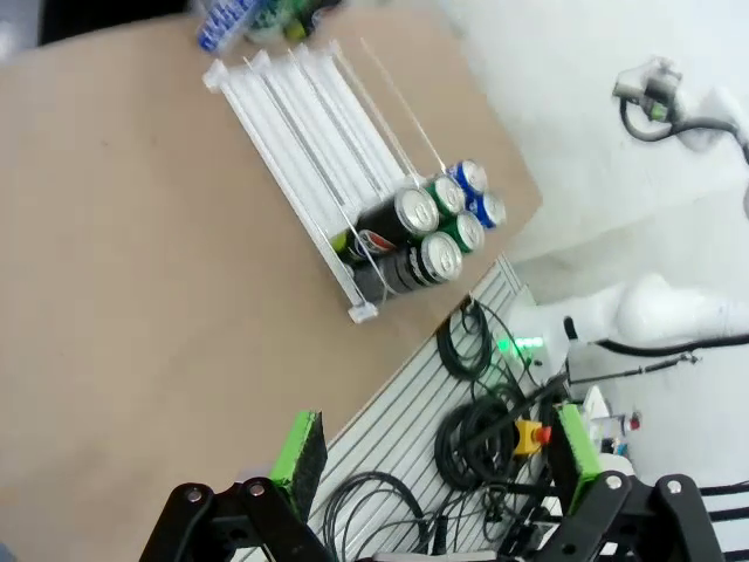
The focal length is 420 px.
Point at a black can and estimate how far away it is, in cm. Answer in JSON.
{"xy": [406, 216], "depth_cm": 42.8}
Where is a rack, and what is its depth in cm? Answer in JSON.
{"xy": [297, 102], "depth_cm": 55.6}
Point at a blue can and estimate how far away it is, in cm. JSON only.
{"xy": [487, 207], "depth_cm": 54.1}
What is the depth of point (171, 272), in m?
0.404
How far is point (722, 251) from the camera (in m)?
1.370
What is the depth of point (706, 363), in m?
1.604
